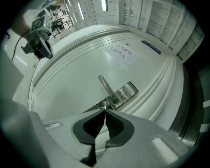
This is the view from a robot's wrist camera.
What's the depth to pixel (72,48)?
Approximately 48.1 cm.
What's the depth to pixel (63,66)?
Approximately 37.6 cm.
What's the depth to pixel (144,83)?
Approximately 23.6 cm.
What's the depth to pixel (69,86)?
Approximately 28.1 cm.
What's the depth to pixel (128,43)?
Approximately 41.6 cm.
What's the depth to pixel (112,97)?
Approximately 17.3 cm.
